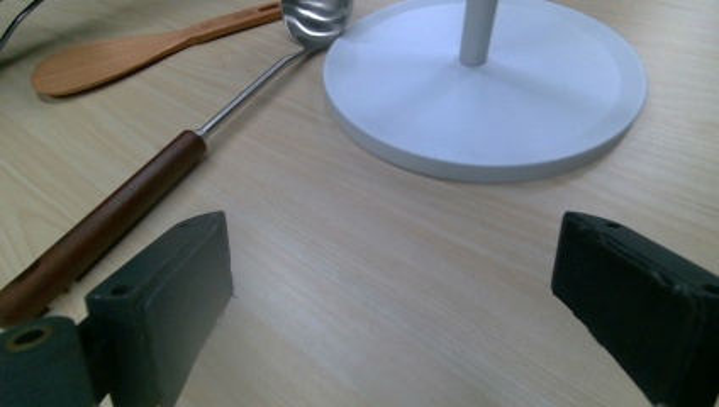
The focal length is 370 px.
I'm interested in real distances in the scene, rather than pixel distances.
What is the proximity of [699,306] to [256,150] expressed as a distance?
210mm

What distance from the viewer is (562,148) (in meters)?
0.19

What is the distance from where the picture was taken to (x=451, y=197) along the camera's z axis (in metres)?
0.19

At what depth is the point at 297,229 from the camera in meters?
0.19

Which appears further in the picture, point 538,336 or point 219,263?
point 538,336

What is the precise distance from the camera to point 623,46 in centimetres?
24.0

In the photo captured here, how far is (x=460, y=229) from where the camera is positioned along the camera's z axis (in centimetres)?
17.8

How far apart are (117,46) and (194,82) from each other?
97 mm

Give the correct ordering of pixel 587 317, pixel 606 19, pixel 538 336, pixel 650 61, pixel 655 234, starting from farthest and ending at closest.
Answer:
pixel 606 19 > pixel 650 61 > pixel 655 234 > pixel 538 336 > pixel 587 317

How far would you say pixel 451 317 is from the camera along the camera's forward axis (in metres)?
0.15

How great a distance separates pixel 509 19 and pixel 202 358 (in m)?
0.30

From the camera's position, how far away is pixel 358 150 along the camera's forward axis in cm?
21.8

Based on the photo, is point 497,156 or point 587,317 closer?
point 587,317

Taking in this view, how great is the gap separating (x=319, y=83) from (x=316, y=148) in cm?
6.6

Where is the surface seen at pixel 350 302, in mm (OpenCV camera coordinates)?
(-3, 43, 160)

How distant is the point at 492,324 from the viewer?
149mm

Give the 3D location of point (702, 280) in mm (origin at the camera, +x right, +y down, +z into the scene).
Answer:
(59, 13, 63)

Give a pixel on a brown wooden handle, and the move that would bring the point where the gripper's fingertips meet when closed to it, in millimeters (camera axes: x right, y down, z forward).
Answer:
[102, 224], offset (-136, 2, 70)
